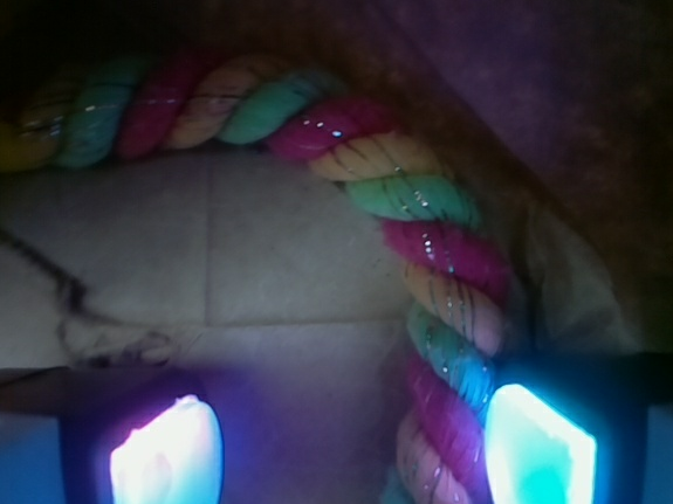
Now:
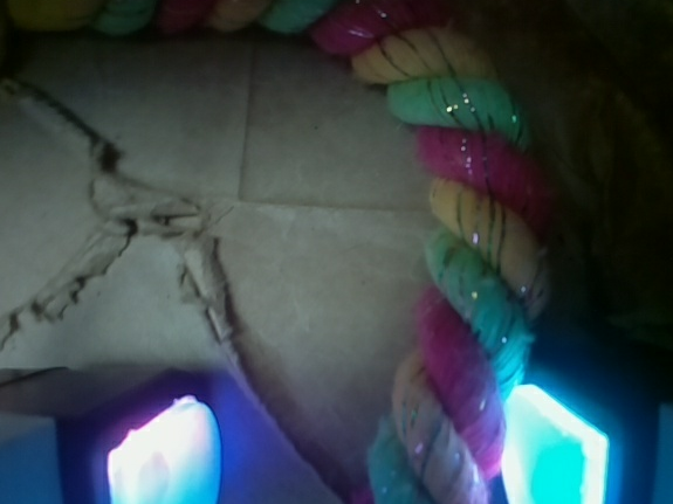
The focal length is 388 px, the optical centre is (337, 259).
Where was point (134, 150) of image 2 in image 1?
[99, 284]
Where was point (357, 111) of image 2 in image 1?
[310, 228]
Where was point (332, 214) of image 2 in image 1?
[297, 331]
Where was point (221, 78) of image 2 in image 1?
[179, 206]
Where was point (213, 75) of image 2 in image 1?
[171, 203]
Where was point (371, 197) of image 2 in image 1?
[331, 310]
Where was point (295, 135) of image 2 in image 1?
[254, 256]
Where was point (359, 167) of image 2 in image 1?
[317, 283]
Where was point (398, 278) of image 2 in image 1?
[364, 388]
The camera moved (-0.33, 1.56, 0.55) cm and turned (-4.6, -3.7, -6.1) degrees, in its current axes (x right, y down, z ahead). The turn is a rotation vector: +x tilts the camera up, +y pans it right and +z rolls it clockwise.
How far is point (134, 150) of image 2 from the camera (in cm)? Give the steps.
Match in image 1: (99, 284)
Lens distortion: too large to triangulate
Depth by eye ≈ 7.7 cm
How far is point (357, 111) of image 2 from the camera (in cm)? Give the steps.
Match in image 1: (310, 228)
Lens distortion: small
Corrected for the turn = (310, 228) rotated by (4.6, 3.7, 6.1) degrees = (340, 195)
Disparity in y = 195 - 111 = 84 px
Pixels from centre = 195 - 259 = -64 px
Depth = (focal length * move down - pixels from centre * move ahead) / disparity = (388 * 1.56 - (-64) * 0.55) / 84 = (605.28 - (-35.2)) / 84 = 640.48 / 84 = 7.6 cm
